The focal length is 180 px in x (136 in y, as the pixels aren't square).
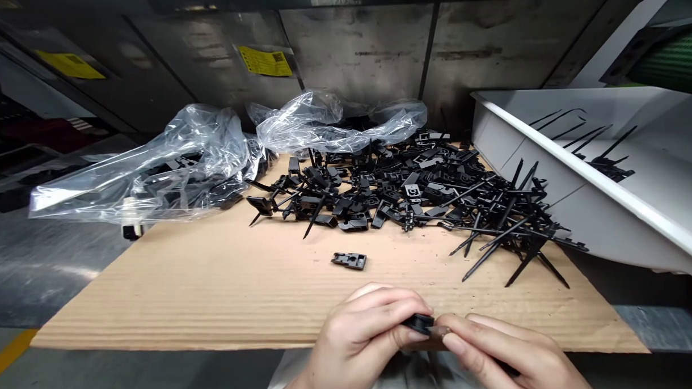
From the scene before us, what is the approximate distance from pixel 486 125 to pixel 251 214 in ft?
1.56

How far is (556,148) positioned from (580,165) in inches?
1.55

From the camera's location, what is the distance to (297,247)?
0.24 metres

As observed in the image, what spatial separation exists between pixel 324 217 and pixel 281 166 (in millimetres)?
211

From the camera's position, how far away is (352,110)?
16.47 inches

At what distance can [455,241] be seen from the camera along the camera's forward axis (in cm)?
21.3

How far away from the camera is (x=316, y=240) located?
9.75 inches

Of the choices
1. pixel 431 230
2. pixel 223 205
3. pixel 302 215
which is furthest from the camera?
pixel 223 205

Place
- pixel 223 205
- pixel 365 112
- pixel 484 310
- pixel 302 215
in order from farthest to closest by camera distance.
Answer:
1. pixel 365 112
2. pixel 223 205
3. pixel 302 215
4. pixel 484 310

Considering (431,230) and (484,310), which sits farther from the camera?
(431,230)

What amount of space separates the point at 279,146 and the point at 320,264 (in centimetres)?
23.3

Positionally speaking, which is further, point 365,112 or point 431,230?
point 365,112

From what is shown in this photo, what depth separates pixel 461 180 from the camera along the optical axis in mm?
257

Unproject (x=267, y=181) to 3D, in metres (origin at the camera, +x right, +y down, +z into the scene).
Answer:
(-0.144, -0.033, 0.366)

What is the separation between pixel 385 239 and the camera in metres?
0.23

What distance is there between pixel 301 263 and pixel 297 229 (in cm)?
6.2

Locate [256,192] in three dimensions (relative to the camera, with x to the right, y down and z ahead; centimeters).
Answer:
(-15.1, -0.4, 33.8)

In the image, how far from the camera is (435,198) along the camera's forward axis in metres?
0.25

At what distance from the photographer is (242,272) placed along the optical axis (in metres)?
0.23

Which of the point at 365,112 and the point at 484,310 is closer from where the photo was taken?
the point at 484,310

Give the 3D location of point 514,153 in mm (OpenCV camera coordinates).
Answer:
(265, -86, 247)

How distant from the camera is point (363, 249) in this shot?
0.23m

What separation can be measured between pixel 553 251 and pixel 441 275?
14.8 centimetres
